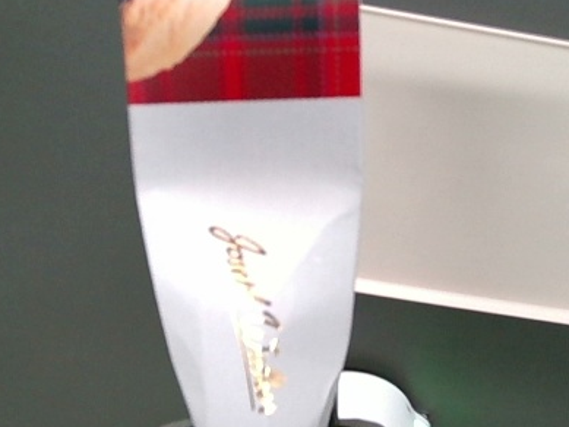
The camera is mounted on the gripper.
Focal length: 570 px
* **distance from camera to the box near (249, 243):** 9 cm
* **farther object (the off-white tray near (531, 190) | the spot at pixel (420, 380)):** The spot at pixel (420, 380)
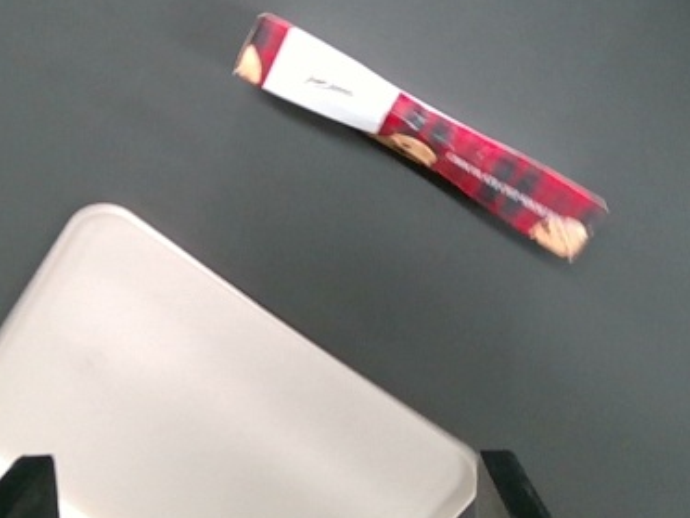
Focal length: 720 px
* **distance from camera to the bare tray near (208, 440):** 59 cm
